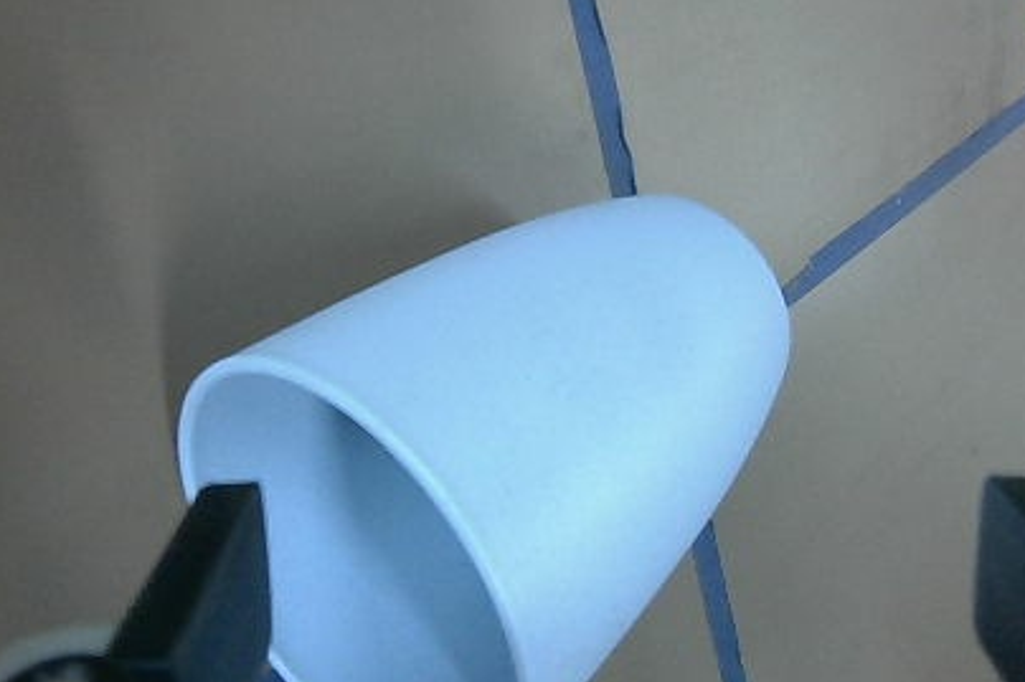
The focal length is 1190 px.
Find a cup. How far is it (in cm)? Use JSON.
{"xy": [490, 447], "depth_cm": 16.9}
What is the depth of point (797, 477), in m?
0.353
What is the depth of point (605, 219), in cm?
22.8
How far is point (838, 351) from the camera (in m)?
0.365
